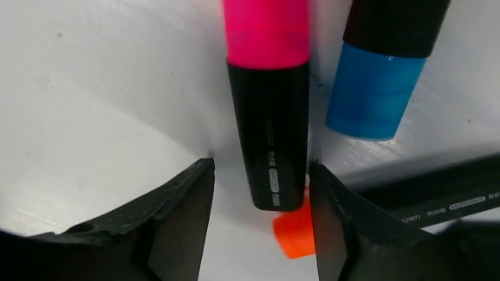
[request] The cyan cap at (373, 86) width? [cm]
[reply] From the image, the width of the cyan cap at (373, 86) is estimated at 2.5 cm.
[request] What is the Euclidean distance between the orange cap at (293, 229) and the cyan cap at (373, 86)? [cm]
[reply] Between the orange cap at (293, 229) and the cyan cap at (373, 86), the distance is 8.0 cm.
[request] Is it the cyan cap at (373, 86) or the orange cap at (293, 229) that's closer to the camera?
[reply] From the camera's viewpoint, the closer of the cyan cap at (373, 86) and the orange cap at (293, 229) is the cyan cap.
